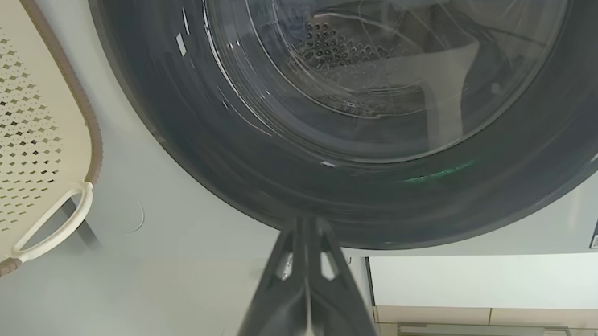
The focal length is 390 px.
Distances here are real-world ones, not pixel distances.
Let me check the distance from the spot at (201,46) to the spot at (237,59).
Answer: 3.7 cm
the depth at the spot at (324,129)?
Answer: 43.6 cm
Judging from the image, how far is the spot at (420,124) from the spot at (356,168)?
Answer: 8.0 cm
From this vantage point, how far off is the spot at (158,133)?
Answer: 41.2 cm
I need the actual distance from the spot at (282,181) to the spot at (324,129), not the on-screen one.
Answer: 7.4 cm
